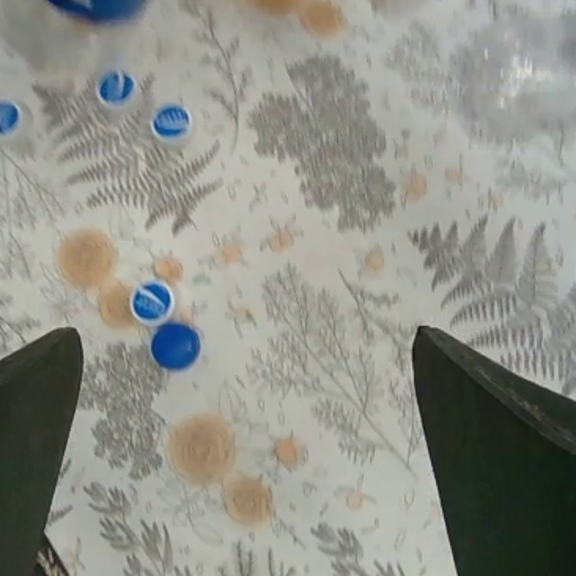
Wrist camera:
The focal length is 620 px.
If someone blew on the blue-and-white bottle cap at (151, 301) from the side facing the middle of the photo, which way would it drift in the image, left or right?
left

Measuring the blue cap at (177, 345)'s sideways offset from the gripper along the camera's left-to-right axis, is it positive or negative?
negative

